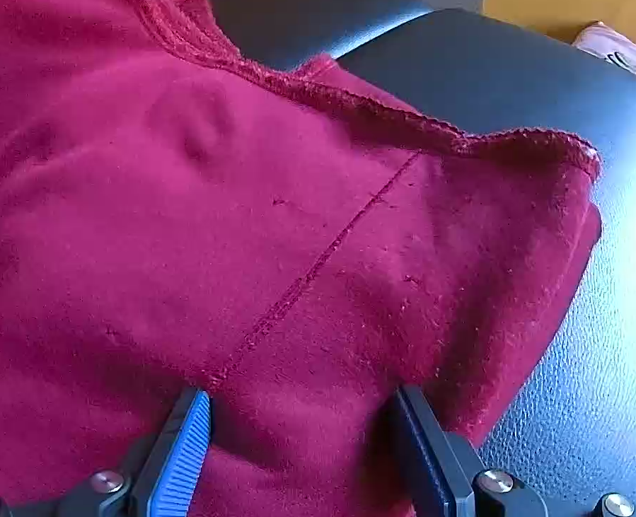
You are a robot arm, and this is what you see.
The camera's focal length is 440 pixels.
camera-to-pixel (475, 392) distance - 11 cm.
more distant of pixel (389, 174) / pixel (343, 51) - Pixel (343, 51).
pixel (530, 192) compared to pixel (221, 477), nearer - Pixel (221, 477).
